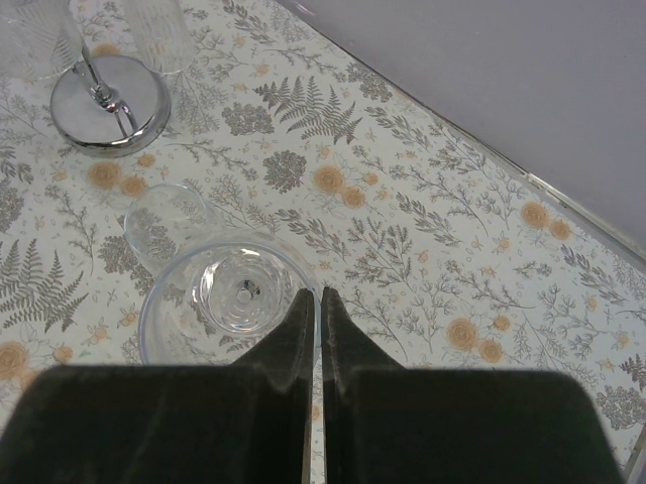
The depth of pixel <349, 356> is 83 millimetres.
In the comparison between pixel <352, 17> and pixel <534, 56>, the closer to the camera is pixel <534, 56>.
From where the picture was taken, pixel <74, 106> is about 500 millimetres away.
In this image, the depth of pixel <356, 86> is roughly 577 millimetres.
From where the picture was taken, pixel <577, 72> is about 422 millimetres away.
